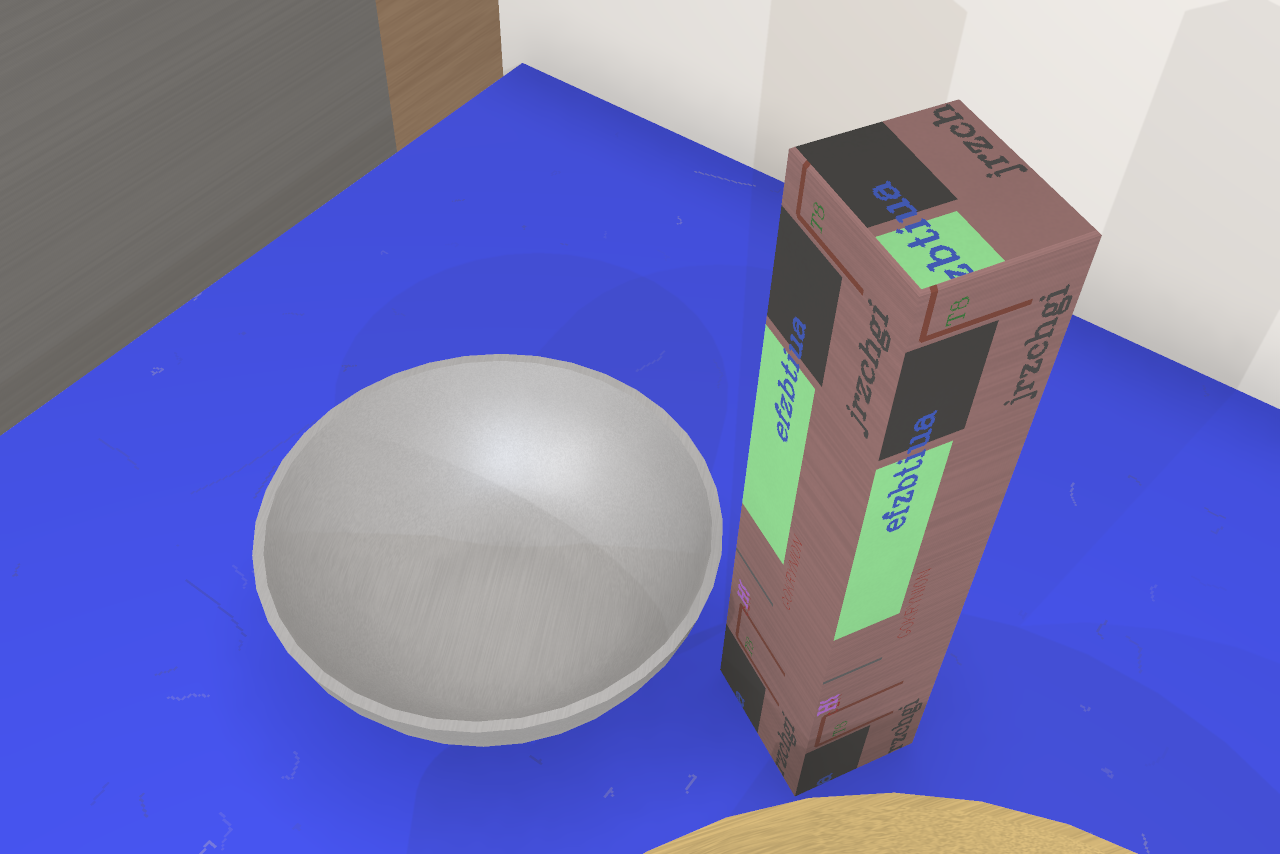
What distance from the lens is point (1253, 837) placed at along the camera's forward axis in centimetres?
36.4

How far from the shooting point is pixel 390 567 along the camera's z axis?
407mm

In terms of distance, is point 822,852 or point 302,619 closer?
point 822,852

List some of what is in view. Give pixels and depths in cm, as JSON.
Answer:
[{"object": "bowl", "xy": [488, 548], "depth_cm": 41.6}]

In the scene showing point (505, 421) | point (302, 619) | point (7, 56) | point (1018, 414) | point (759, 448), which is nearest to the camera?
point (1018, 414)

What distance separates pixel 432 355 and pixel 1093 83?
243 millimetres

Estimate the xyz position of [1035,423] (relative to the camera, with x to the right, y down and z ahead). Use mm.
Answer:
(137, -1, 461)

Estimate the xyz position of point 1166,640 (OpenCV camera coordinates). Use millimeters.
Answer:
(160, 65, 404)

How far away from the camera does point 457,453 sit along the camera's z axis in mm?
420

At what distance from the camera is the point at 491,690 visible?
38.3cm

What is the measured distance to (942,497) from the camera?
0.917ft

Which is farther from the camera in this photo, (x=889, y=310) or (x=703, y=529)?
(x=703, y=529)

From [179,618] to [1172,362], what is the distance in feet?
1.16

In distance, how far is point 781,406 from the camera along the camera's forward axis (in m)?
0.29

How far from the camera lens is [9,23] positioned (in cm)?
50.5

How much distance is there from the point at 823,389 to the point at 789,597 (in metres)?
0.07

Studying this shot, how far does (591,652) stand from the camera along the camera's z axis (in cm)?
39.1

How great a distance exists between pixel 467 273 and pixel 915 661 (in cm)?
24.6
